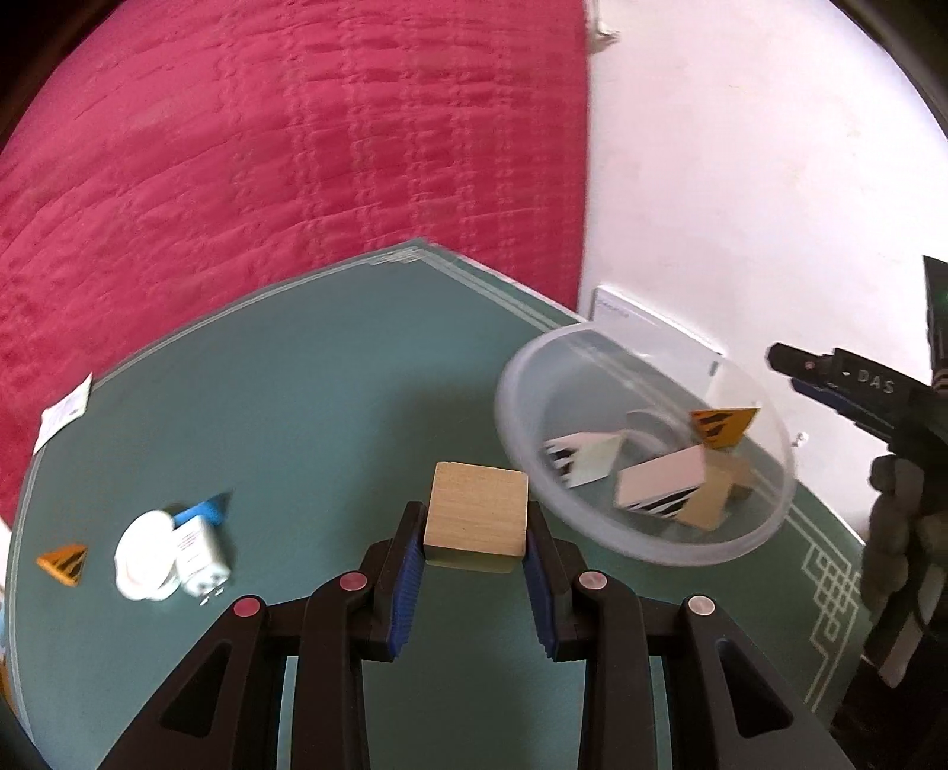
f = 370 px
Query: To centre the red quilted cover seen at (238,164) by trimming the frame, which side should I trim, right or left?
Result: Right.
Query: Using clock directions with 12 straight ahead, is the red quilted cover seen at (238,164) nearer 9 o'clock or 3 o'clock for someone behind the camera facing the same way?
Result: 9 o'clock.
